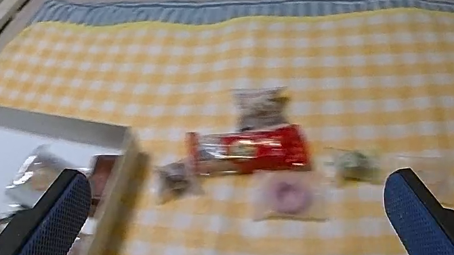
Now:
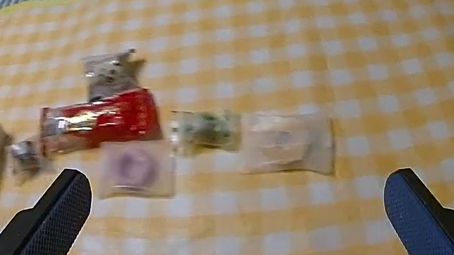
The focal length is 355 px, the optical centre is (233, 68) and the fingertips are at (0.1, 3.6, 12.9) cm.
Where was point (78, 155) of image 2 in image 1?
[229, 180]
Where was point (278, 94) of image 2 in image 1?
[409, 139]
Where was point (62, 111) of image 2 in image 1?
[217, 138]
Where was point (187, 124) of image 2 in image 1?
[342, 160]
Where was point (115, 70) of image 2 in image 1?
[269, 105]
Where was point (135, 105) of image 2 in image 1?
[290, 139]
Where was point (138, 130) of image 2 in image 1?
[294, 162]
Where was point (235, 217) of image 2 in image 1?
[379, 239]
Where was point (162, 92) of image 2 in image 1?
[310, 129]
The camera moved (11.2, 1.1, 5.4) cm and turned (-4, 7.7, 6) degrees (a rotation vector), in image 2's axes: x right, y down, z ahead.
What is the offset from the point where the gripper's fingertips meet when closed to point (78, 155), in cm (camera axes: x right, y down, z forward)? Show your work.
Match in image 1: (229, 180)
Lens distortion: too large to triangulate
Depth ~ 32.2 cm
Right of the camera ~ -15.4 cm
Down from the camera ~ 8.7 cm
From the fingertips = (right, down, depth) - fingertips = (-15.4, 8.7, 32.2) - (0.1, 3.6, 12.9) = (-15.5, 5.1, 19.3) cm
Between the fingers? no
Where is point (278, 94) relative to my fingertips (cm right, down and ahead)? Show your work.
Match in image 1: (409, 139)
Lens distortion: too large to triangulate
Depth ~ 33.2 cm
Right of the camera = (x - centre x) * depth / focal length = (278 - 233) * 33.2 / 355 = 4.2 cm
Down from the camera = (y - centre y) * depth / focal length = (94 - 68) * 33.2 / 355 = 2.4 cm
From the fingertips = (right, down, depth) - fingertips = (4.2, 2.4, 33.2) - (0.1, 3.6, 12.9) = (4.1, -1.2, 20.3) cm
Between the fingers? no
